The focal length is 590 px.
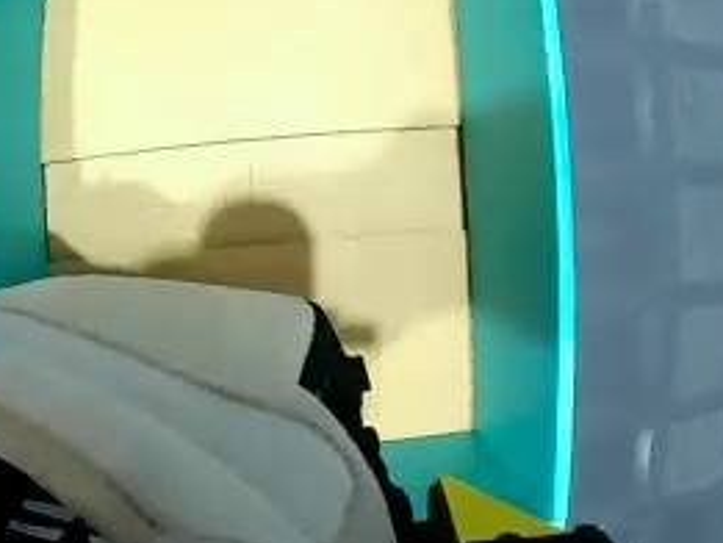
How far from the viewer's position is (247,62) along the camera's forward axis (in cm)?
35.7

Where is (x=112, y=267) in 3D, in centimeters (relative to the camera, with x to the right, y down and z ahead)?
(-16.4, -0.3, 36.3)

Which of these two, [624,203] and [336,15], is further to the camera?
[624,203]

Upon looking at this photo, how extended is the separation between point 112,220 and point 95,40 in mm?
122

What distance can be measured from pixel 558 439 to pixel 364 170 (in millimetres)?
205

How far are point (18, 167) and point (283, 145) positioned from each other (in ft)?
0.557

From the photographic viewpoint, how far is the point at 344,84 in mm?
365

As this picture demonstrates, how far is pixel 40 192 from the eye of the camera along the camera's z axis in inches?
13.53

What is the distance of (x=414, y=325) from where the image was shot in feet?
1.278

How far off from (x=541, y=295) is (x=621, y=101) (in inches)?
8.27

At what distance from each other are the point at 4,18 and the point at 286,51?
0.182 meters

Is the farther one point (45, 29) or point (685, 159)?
point (685, 159)

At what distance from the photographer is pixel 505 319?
12.97 inches

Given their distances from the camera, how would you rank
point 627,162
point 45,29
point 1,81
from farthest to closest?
point 627,162
point 45,29
point 1,81

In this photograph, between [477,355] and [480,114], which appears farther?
[477,355]

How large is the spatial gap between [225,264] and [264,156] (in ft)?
0.241

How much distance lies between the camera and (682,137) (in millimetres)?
405

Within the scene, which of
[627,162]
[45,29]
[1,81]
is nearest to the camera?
[1,81]

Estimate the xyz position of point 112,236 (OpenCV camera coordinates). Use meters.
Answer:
(-0.163, -0.023, 0.361)

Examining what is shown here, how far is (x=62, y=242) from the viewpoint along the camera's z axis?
1.174 ft

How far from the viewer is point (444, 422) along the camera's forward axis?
399mm

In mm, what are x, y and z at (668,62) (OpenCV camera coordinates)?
(241, -165, 396)

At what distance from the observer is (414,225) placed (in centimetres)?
38.2
